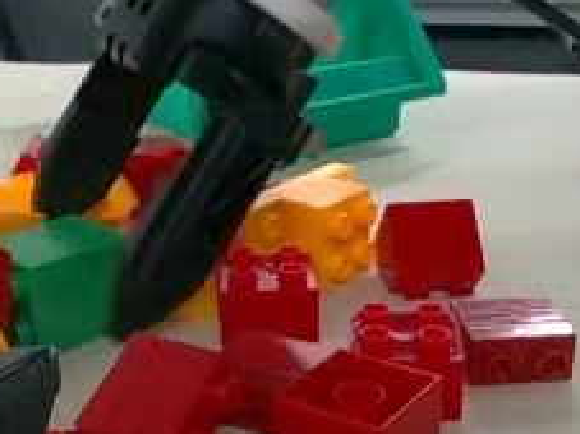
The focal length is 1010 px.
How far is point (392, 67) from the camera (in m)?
0.530
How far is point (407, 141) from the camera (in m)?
0.554
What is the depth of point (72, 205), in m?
0.318
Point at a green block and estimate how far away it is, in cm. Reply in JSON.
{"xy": [67, 259], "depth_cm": 29.1}
